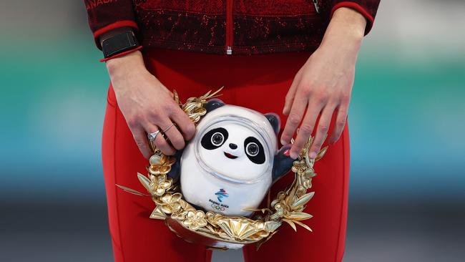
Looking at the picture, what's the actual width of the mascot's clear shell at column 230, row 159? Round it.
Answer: 11 cm.
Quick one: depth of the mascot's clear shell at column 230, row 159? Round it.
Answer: 114 cm.
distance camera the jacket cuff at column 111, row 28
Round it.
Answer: 118 cm.
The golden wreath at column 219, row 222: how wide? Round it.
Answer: 25 cm.
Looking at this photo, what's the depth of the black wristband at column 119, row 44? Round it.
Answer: 117 cm.
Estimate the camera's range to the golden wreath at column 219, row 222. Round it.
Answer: 113 cm.
